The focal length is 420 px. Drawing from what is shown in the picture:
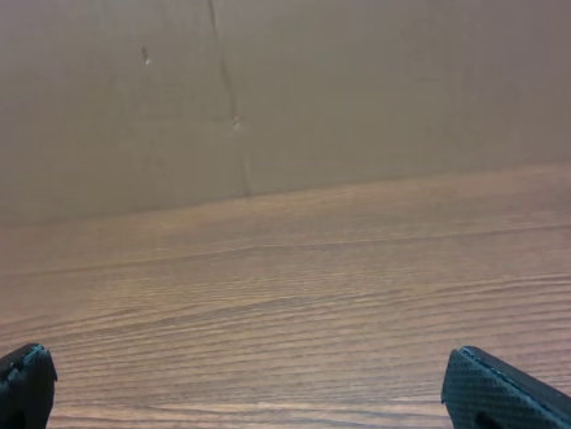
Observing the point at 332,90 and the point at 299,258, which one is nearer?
the point at 299,258

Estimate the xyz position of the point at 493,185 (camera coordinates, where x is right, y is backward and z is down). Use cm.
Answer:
(26.5, -56.0, -3.6)

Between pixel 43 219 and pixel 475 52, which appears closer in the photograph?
pixel 475 52

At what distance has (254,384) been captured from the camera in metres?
0.32

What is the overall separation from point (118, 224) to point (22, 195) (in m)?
0.18

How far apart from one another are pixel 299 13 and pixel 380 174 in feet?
0.80

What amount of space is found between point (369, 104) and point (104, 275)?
16.06 inches

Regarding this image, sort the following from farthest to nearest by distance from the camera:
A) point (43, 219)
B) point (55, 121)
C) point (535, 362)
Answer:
point (43, 219) > point (55, 121) > point (535, 362)

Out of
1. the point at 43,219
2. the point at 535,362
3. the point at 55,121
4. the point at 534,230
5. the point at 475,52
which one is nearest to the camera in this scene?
the point at 535,362

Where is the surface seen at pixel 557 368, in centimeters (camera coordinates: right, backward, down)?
(18.5, -30.2, 10.6)

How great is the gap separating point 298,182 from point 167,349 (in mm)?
335

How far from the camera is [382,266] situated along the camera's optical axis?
0.44 metres

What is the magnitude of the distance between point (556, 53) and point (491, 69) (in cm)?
7.4

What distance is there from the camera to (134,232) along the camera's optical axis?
593mm

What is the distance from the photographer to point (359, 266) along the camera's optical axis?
0.44 metres

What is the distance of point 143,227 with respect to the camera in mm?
603

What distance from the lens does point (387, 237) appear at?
483mm

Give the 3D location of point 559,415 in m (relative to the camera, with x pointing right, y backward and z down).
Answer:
(0.041, -0.066, 0.030)

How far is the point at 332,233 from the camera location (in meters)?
0.51

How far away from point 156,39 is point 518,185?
1.641 ft

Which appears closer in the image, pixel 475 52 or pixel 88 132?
pixel 475 52

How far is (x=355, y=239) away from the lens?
49.0 cm

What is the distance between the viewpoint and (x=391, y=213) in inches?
21.07
